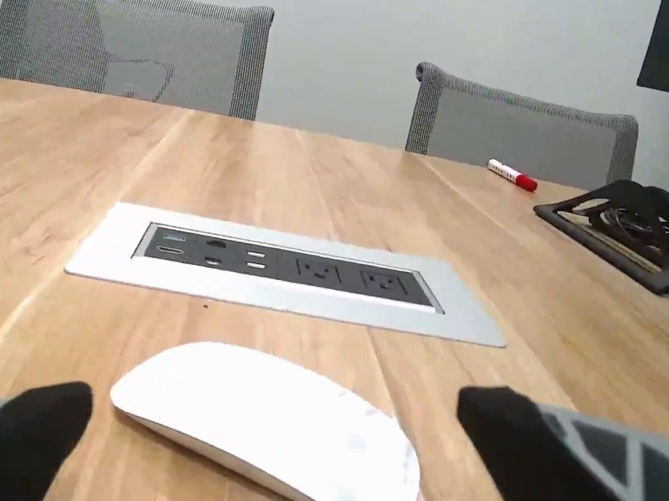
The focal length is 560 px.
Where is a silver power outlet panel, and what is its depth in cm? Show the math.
Position in the image: (285, 271)
Edge pixels: (88, 236), (482, 305)
Size in pixels = √((482 − 88)² + (305 − 236)²) = 400 px
Real size ≈ 25.2 cm
Distance = focal length × real size ÷ size in pixels = 560 × 25.2 ÷ 400 = 35.3 cm
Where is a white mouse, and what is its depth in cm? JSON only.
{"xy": [265, 436], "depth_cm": 18.0}
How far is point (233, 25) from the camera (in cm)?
92.7
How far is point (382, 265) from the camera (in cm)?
39.4
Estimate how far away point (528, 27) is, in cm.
198.6
